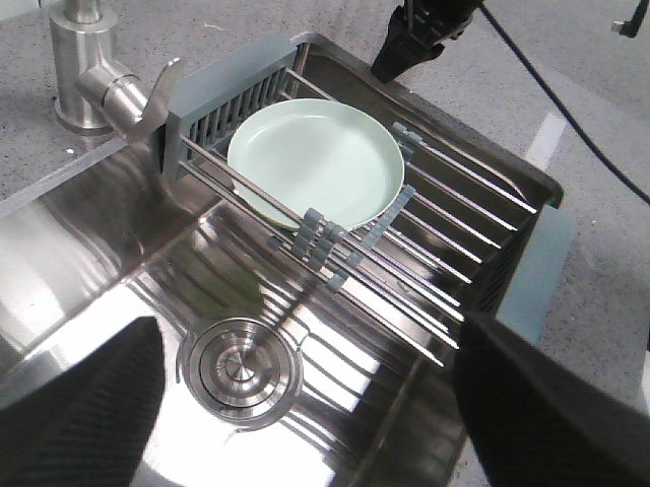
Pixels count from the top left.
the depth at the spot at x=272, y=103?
roughly 609 mm
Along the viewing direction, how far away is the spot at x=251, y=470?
roughly 484 mm
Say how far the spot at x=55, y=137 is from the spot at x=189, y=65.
roughly 159 mm
